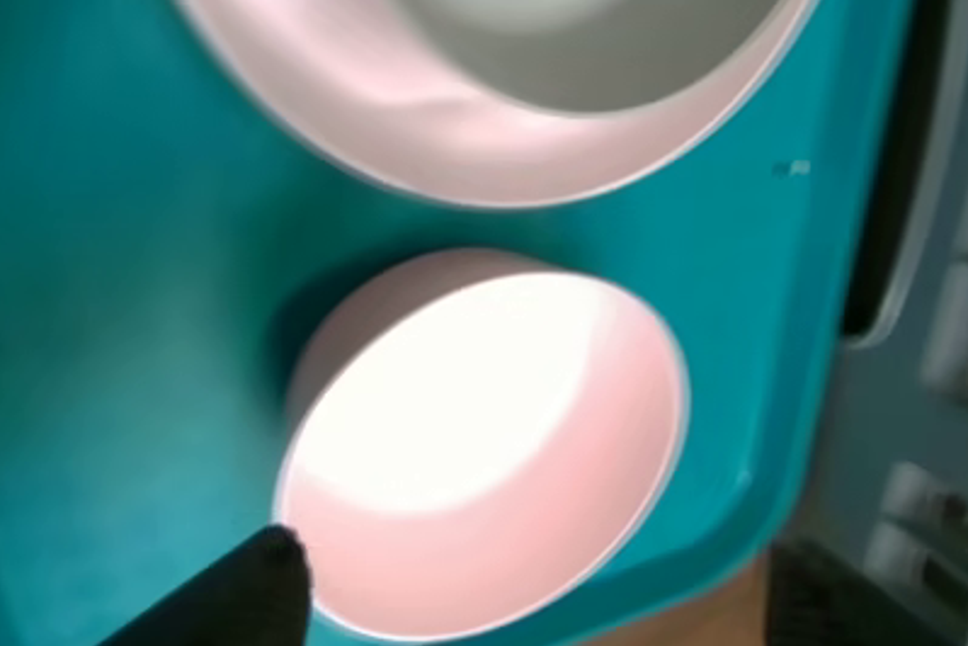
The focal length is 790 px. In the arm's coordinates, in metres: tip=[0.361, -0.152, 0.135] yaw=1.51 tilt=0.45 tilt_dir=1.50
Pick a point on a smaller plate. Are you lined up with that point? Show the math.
Smaller plate: at (493, 445)
Spot straight below the gripper: (307, 203)
Gap right in the picture ~ 0.051 m
Gap up in the picture ~ -0.096 m
Picture right, in the arm's axes = (cos(yaw), sin(yaw)) = (cos(1.51), sin(1.51)) = (0.061, 0.998)
Picture up, in the arm's axes = (-sin(yaw), cos(yaw)) = (-0.998, 0.061)
Move = gap right * picture right + gap up * picture up = 0.051 * (0.061, 0.998) + (-0.096) * (-0.998, 0.061) = (0.099, 0.045) m
New position = tip + move = (0.361, -0.152) + (0.099, 0.045) = (0.460, -0.107) m
Length of the move = sqrt(0.099**2 + 0.045**2) = 0.109 m
Lined up (within 0.02 m)? 0.109 >= 0.02, so no
